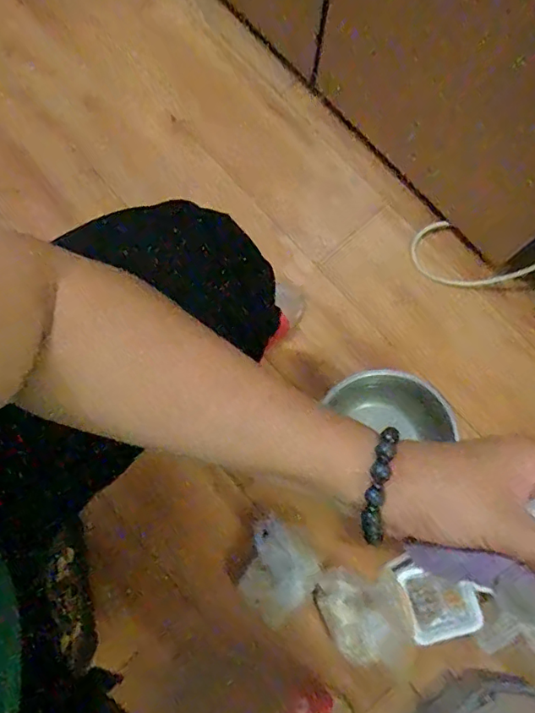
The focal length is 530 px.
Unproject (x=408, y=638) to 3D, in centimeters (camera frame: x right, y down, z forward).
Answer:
(18.2, 36.5, 67.4)

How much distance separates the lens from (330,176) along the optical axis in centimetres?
89.6

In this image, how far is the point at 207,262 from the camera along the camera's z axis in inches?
17.08

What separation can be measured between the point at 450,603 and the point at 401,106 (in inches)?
28.05

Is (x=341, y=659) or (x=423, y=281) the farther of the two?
(x=423, y=281)

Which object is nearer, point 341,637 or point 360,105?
point 341,637

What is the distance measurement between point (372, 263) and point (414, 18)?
35.0 cm

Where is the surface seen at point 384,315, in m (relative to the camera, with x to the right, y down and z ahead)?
(0.203, -0.071, 0.930)

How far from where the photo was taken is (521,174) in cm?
79.9

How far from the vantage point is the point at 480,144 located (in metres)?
0.810

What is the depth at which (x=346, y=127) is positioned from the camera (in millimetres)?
854

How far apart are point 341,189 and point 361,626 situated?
0.675 metres

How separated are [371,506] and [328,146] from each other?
734mm

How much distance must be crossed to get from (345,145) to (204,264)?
534 millimetres

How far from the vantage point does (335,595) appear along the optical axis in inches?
28.76

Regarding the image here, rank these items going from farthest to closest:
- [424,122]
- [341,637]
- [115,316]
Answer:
[424,122] → [341,637] → [115,316]

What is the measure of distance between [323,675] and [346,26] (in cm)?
90.3

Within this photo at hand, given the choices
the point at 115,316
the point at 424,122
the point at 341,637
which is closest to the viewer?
the point at 115,316

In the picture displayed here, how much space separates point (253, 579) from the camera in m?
0.758

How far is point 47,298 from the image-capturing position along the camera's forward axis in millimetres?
276

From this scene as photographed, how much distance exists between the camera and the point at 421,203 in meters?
0.871

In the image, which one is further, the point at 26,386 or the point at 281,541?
the point at 281,541

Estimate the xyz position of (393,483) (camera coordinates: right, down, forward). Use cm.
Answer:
(6.4, 6.5, 27.0)
